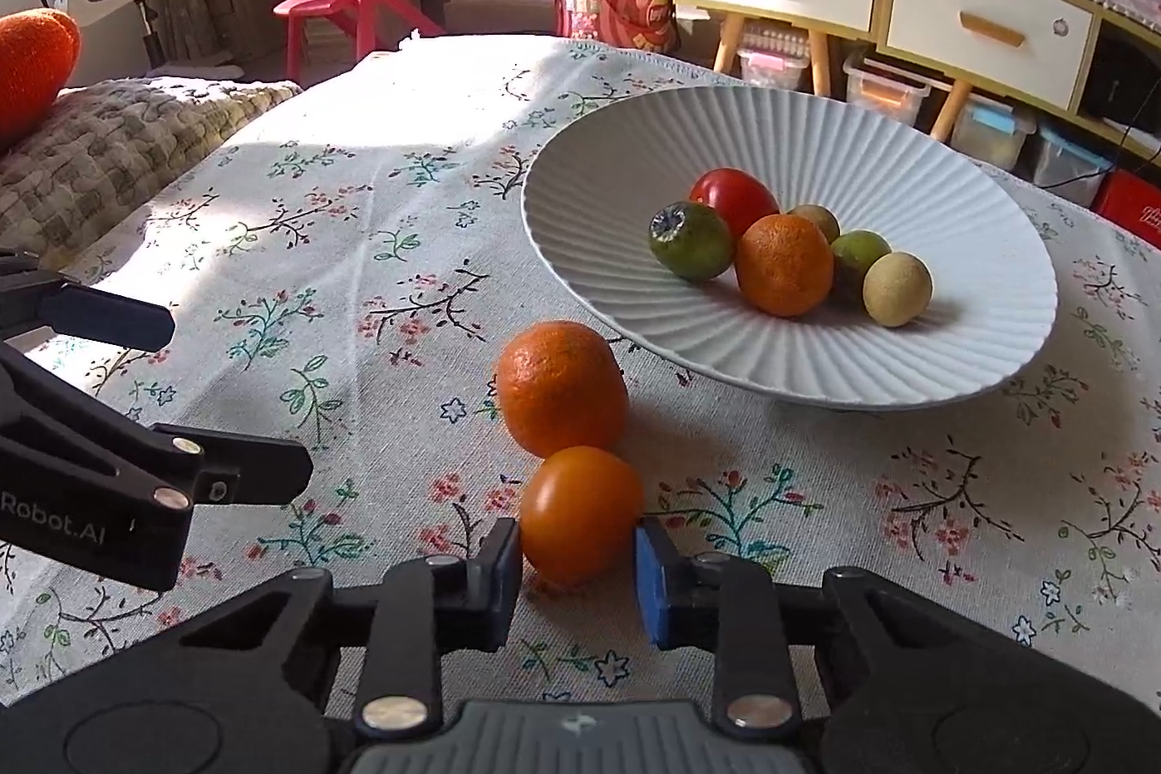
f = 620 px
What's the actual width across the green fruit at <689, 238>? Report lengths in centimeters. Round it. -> 3 cm
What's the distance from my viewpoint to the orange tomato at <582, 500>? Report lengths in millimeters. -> 135 mm
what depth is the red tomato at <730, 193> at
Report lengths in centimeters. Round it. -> 22 cm
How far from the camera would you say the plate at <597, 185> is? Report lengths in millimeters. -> 242 mm
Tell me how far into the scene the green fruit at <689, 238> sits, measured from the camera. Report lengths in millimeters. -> 201 mm
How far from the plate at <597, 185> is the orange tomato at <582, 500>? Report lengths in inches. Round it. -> 6 in
